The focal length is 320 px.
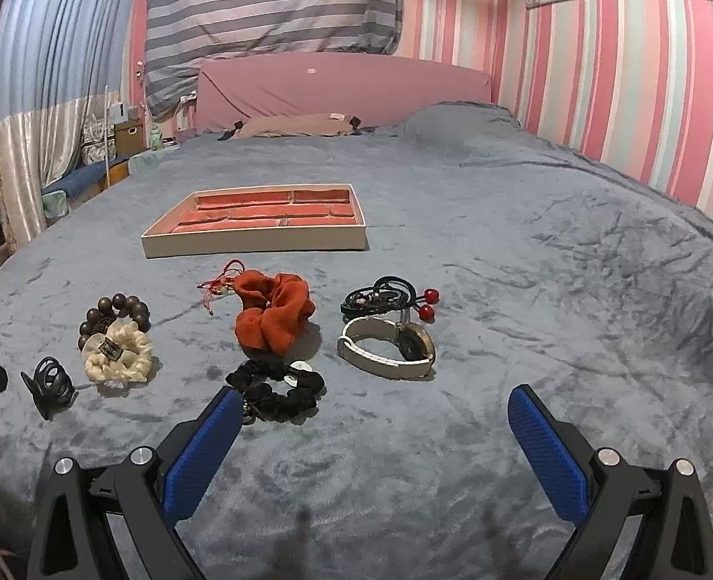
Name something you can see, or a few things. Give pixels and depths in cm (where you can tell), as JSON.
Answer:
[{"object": "watch", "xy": [388, 350]}, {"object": "black scrunchie", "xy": [282, 395], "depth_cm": 21.6}]

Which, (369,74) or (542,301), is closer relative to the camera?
(542,301)

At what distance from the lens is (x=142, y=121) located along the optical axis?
1761 mm

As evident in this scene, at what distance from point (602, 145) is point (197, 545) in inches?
62.77

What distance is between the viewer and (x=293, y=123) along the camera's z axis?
5.563ft

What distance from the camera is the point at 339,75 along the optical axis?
1.717 m

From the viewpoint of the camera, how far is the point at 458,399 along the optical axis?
23.8cm

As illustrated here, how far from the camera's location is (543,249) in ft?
1.475

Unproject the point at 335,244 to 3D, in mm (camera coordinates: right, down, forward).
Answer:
(-29, -62, 431)

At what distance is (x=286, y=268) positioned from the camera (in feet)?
1.274

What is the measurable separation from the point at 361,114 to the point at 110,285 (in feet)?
6.176

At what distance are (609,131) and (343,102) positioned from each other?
1.527 meters

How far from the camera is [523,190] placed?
623mm

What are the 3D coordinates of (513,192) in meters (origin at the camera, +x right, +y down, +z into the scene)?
(0.348, -0.222, 0.637)

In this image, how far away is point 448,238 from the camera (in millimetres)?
487

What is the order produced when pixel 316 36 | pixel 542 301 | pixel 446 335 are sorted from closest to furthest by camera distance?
pixel 446 335 → pixel 542 301 → pixel 316 36

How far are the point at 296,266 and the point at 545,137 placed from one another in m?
1.641

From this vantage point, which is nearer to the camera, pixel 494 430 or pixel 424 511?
pixel 424 511
